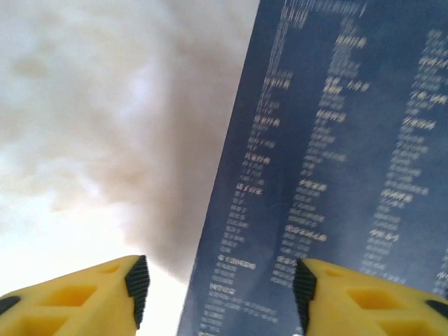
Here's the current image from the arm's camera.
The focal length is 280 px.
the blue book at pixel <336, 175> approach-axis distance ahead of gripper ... 3.0 cm
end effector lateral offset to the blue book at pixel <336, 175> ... right: 4.6 cm
